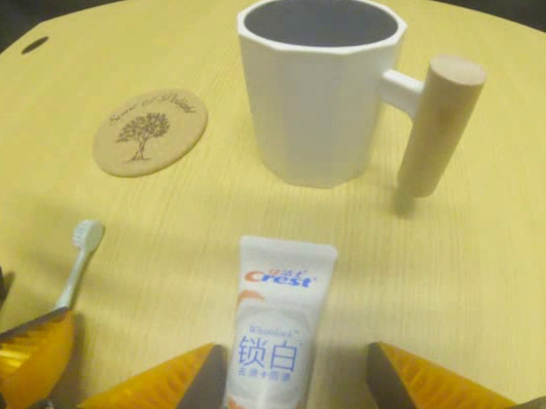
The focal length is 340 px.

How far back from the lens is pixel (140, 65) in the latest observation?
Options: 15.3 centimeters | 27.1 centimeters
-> 27.1 centimeters
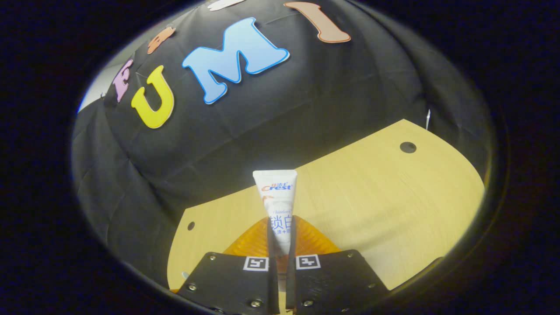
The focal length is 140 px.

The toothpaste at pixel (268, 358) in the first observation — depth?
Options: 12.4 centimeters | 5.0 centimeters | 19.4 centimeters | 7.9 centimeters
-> 12.4 centimeters
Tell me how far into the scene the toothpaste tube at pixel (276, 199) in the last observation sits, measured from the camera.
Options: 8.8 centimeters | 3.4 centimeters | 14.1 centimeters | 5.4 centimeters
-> 14.1 centimeters
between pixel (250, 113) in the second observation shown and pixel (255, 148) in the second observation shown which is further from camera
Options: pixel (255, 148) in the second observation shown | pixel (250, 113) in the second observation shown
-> pixel (255, 148) in the second observation shown
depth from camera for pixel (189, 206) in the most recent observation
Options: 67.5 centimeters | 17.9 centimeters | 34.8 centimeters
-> 67.5 centimeters
